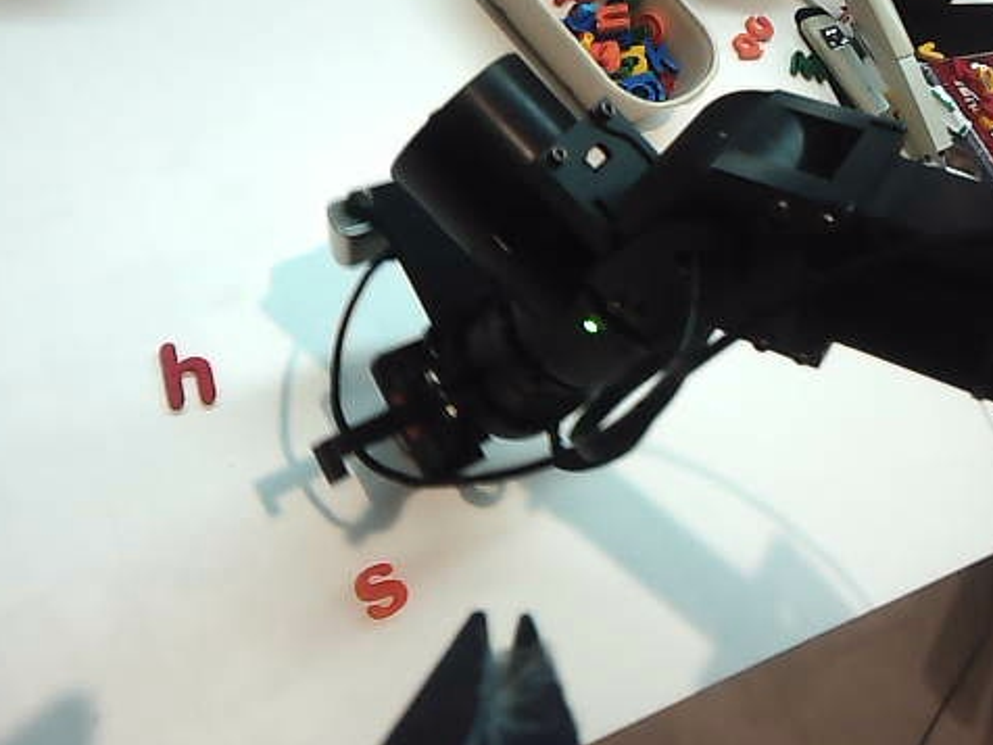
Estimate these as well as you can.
How far forward, along the gripper's axis, is the red letter seen at (372, 581) from the tips of the jaws, in metres?

0.249 metres

If you want to line up with the red letter seen at (372, 581), is it a left or a right move?

left

